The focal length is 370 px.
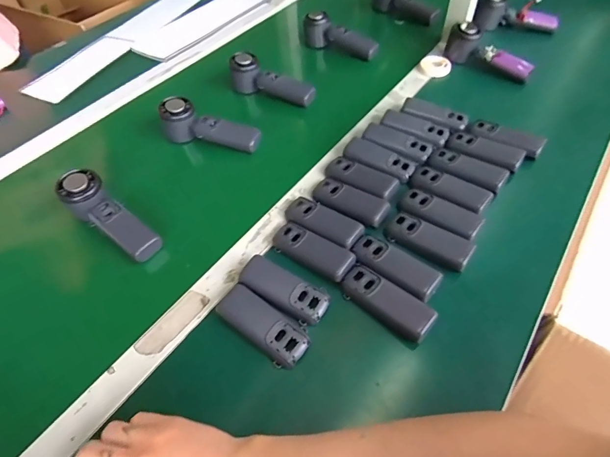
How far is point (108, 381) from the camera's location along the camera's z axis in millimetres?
377

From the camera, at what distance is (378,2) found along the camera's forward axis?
853 millimetres

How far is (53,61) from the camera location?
83.5 cm

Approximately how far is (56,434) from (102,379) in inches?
2.22

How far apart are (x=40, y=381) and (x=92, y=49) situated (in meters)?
0.682

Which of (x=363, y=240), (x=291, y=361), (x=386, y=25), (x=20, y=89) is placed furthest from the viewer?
(x=386, y=25)

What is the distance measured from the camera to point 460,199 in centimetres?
47.9

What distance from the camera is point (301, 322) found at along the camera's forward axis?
0.401 metres

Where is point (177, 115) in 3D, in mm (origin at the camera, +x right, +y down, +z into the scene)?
(-201, -177, 576)

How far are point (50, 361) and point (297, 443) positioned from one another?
42.4 cm

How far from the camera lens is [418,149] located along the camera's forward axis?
540 millimetres

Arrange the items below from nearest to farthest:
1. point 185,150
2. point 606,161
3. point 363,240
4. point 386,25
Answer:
1. point 363,240
2. point 606,161
3. point 185,150
4. point 386,25

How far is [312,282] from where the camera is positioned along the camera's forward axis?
435 millimetres

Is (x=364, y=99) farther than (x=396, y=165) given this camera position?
Yes

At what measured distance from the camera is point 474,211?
465 mm

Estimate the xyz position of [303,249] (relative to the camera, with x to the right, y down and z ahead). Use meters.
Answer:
(-0.002, 0.025, 0.443)

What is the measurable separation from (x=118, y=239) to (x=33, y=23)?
0.809 meters

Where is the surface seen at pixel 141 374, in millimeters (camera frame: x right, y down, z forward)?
(-170, 151, 380)

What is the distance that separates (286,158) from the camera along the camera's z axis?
898 mm

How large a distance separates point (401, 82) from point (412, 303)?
0.453 m

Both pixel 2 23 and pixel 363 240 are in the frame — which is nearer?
pixel 363 240

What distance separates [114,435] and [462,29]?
78.9 centimetres

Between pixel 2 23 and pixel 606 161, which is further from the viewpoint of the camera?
pixel 2 23
